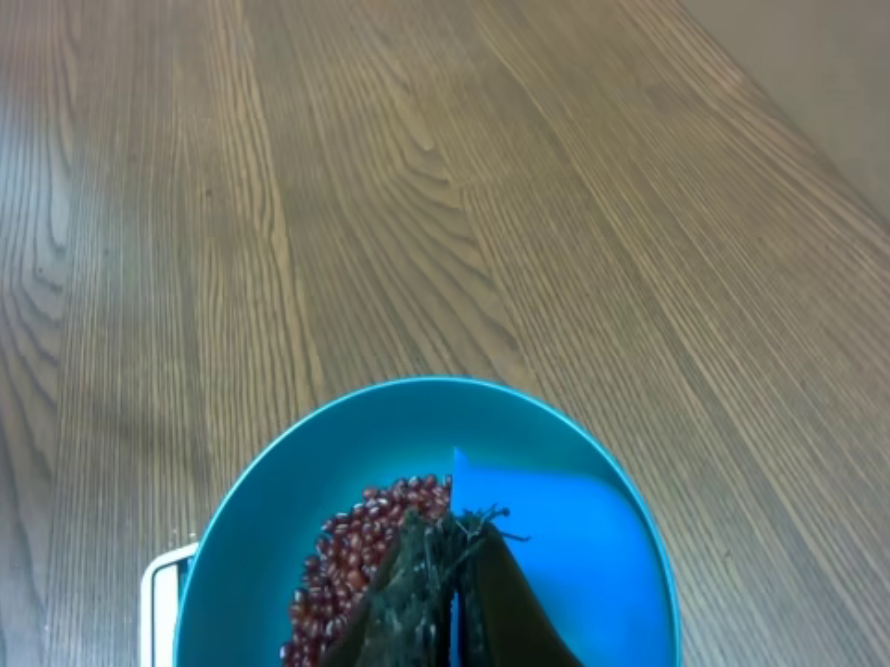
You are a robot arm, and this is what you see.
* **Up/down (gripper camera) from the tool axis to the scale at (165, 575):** Down.
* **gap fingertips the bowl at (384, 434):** 17.1 centimetres.
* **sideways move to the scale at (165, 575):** Left by 14.8 centimetres.
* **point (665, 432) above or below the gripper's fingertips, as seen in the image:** Above.
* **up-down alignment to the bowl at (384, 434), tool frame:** Down by 7.9 centimetres.
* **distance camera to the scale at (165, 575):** 29.5 centimetres.
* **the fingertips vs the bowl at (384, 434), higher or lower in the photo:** Lower.
